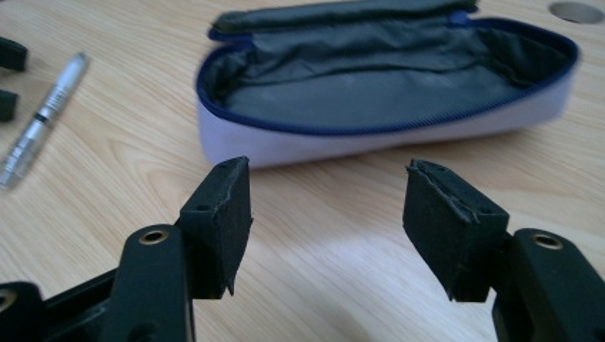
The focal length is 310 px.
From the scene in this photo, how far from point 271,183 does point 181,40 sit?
196 millimetres

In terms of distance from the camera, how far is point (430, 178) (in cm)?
8.3

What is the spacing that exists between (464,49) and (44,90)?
337mm

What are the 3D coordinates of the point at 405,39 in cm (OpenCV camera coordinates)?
(8.0, -10.1, 23.7)

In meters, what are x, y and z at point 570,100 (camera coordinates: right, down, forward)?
(0.196, -0.051, 0.225)

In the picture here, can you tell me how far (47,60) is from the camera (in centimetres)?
28.0

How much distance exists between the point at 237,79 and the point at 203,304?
15.9cm

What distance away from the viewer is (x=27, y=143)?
20.2cm

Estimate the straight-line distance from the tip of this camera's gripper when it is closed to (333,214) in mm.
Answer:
62

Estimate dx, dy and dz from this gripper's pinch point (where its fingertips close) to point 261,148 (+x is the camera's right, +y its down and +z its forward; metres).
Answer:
(-0.030, -0.018, 0.048)

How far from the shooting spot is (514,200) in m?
0.174

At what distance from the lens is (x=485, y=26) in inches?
9.05

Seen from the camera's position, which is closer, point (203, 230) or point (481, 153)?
point (203, 230)

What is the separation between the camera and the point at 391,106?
21.3cm

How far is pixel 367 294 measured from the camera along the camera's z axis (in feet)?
0.474

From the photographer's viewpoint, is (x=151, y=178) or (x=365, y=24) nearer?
(x=151, y=178)

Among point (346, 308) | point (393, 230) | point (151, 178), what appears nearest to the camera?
point (346, 308)

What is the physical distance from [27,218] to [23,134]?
2.63 inches

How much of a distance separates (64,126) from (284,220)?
0.182 metres

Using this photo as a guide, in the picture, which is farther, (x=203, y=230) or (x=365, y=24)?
(x=365, y=24)

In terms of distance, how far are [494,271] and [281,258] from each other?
0.105 metres

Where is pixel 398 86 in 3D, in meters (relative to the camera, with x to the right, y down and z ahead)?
(0.070, -0.061, 0.225)

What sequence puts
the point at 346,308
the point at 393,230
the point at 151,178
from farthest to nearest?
the point at 151,178 → the point at 393,230 → the point at 346,308

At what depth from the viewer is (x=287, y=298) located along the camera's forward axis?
144mm

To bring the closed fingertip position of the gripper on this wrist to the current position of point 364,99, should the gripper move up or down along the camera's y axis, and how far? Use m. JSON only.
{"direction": "up", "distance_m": 0.057}

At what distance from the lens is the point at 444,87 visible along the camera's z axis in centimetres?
22.4

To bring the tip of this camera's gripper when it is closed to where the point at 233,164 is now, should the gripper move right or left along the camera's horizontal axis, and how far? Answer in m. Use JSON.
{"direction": "left", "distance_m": 0.029}
